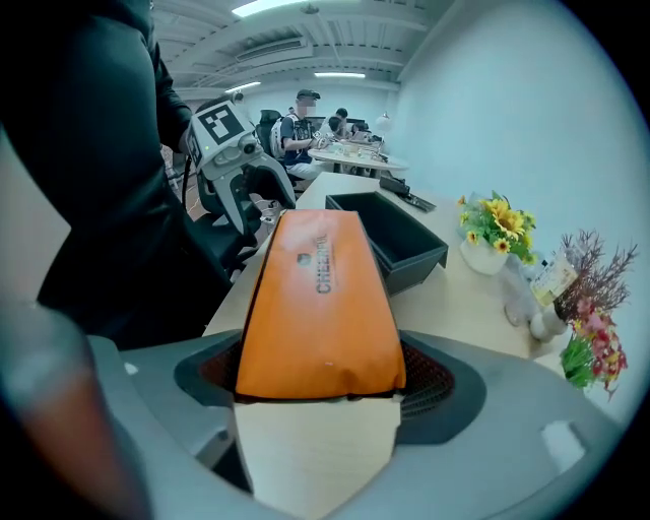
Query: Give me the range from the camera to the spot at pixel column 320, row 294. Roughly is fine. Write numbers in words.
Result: nine centimetres
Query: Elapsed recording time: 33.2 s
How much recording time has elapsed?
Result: 33.2 s
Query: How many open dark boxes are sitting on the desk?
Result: One
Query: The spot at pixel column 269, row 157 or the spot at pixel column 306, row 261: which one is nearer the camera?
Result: the spot at pixel column 306, row 261
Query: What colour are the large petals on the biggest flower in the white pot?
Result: Yellow
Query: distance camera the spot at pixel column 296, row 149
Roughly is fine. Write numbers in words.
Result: one hundred fifty-six centimetres
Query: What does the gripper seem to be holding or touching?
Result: An orange case with lettering on it
